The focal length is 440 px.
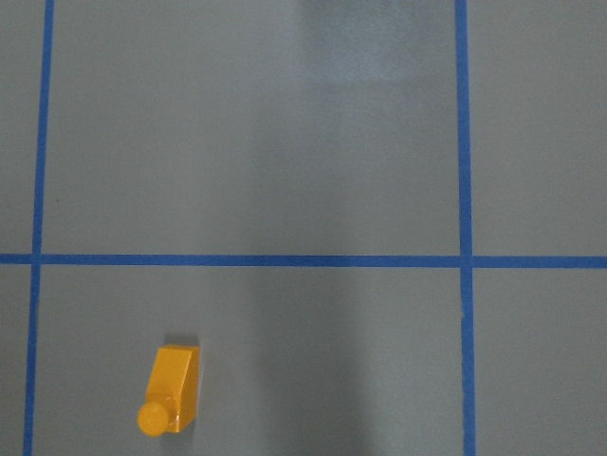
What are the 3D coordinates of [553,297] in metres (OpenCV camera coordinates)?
(0.202, 0.058, 0.356)

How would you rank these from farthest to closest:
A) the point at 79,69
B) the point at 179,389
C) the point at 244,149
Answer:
the point at 79,69, the point at 244,149, the point at 179,389

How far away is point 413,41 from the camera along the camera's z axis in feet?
1.263

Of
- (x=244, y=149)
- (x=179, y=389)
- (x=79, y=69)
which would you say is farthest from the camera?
(x=79, y=69)

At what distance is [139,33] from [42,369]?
33.5cm

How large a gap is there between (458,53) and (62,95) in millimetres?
376

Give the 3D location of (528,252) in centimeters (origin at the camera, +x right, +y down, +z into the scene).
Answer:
(18.5, 2.1, 36.1)

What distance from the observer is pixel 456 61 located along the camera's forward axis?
0.379 meters

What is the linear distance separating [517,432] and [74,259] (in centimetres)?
42.0

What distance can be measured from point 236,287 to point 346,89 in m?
0.202

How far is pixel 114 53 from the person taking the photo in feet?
1.397

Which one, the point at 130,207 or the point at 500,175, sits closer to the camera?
the point at 500,175

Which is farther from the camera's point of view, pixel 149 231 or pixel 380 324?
pixel 149 231

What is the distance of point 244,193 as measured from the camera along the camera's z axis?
399mm

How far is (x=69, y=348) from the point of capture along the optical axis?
41.4 centimetres

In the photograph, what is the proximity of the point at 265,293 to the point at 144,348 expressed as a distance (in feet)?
0.408

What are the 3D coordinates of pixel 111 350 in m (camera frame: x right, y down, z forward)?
(-0.180, 0.115, 0.408)

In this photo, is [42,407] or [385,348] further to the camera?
[42,407]

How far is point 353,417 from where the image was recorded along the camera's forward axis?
37.3cm

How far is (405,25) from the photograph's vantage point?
387 mm

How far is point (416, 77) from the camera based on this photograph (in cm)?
38.3

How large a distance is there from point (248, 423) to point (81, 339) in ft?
0.578

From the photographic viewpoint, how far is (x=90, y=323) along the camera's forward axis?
0.413 m
